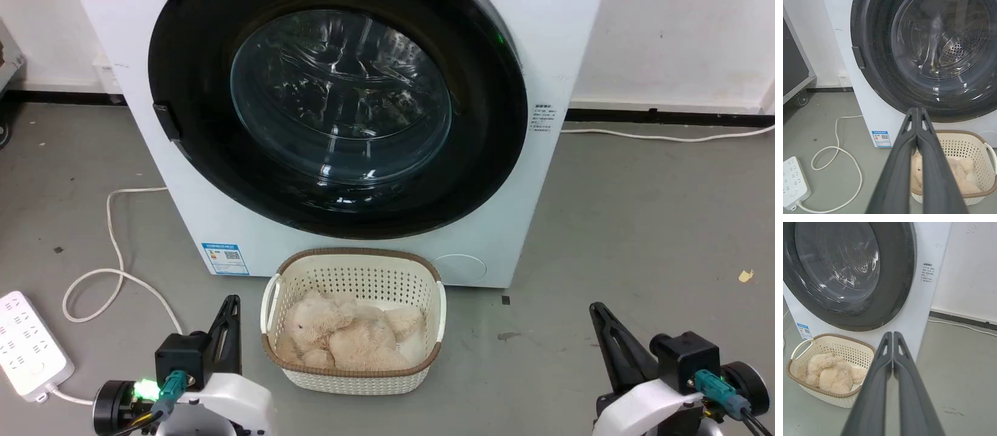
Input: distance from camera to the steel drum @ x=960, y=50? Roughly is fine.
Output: 402 millimetres
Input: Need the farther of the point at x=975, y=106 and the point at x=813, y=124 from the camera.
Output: the point at x=813, y=124
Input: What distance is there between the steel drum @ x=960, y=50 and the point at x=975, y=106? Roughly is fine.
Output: 176 millimetres
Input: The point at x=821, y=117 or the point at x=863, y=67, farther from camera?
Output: the point at x=821, y=117
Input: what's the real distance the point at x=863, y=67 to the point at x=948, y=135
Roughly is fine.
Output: 396 millimetres
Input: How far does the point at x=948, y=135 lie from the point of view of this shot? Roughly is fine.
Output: 549 millimetres
